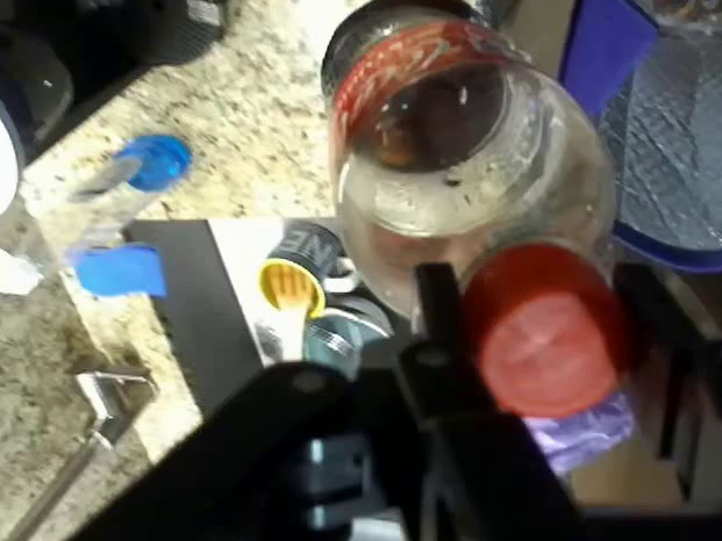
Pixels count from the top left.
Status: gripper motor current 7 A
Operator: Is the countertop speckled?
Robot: Yes, it's speckled.
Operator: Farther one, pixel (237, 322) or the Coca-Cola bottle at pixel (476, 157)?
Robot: pixel (237, 322)
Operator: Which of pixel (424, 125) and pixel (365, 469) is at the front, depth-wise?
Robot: pixel (365, 469)
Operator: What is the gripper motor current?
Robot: The gripper motor current is 7 A.
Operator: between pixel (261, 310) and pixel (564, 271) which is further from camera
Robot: pixel (261, 310)
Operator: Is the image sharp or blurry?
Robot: Somewhat blurry.
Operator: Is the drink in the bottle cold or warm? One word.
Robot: Unknown
